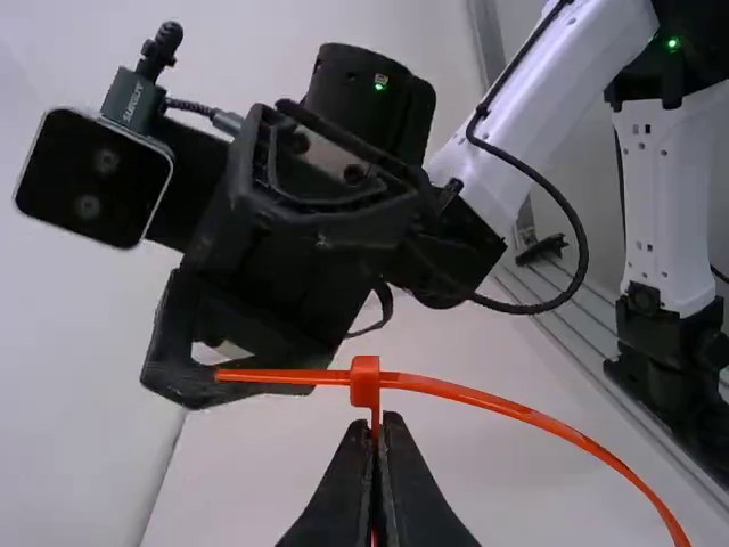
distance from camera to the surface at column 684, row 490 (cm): 45
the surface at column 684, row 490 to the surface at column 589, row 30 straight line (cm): 45
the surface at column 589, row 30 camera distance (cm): 28
